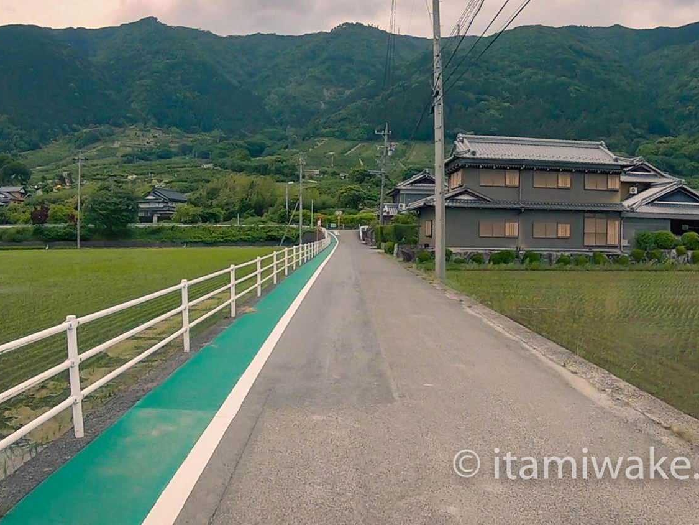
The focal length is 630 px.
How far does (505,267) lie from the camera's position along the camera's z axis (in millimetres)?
26177

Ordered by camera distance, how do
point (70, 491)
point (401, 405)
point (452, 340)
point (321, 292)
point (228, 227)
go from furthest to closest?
point (228, 227), point (321, 292), point (452, 340), point (401, 405), point (70, 491)

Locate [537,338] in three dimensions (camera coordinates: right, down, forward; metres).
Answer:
(2.64, 1.07, 8.75)

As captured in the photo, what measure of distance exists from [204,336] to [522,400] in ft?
15.7

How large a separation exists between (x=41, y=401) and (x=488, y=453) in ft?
14.8

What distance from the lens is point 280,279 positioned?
18371mm

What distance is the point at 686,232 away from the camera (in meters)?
32.0

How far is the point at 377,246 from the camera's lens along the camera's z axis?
152 feet

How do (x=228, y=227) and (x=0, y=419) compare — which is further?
(x=228, y=227)

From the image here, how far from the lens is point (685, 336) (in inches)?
384

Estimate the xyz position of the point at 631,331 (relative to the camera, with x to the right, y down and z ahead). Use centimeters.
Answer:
(461, 112, 1016)

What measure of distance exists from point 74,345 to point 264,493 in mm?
1950

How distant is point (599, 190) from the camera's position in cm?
3029

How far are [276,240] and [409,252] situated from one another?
31.0m

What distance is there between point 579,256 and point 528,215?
10.5 ft

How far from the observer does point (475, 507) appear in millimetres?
3316

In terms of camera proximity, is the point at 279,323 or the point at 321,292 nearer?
the point at 279,323

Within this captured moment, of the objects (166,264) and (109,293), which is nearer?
(109,293)

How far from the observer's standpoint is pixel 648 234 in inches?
1210

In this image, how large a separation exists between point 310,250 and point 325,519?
2852 centimetres

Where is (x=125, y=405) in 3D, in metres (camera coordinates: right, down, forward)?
(-1.85, 1.18, 5.26)

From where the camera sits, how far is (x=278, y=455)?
13.4 ft

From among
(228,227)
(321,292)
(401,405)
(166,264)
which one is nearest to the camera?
(401,405)
